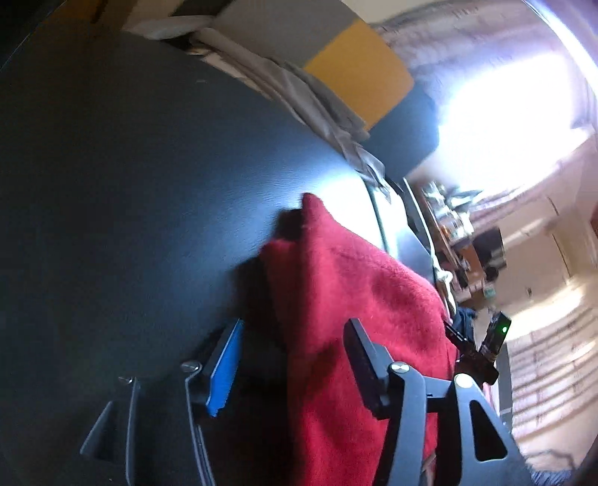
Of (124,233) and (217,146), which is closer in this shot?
(124,233)

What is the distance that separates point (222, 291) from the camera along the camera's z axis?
13.0 centimetres

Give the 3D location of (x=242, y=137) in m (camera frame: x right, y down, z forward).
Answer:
(-0.053, -0.123, 0.205)

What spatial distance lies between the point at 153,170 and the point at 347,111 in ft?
2.467

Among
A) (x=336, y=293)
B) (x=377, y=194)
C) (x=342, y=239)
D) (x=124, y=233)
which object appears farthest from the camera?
(x=377, y=194)

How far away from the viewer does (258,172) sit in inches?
7.87

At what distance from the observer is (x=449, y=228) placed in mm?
1358

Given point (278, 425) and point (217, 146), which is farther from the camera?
point (217, 146)

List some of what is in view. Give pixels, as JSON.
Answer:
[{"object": "sweater", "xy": [360, 314]}]

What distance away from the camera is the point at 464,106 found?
0.722 metres

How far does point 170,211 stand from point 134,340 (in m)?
0.078

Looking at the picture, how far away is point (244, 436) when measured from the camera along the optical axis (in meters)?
0.097

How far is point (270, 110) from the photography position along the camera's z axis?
281 millimetres

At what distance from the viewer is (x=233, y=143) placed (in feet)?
0.627

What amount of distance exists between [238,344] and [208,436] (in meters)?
0.054

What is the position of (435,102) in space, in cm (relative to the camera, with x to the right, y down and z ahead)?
(65.7, -72.9, 72.8)

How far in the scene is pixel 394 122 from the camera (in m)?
0.794

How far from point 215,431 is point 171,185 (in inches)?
5.84
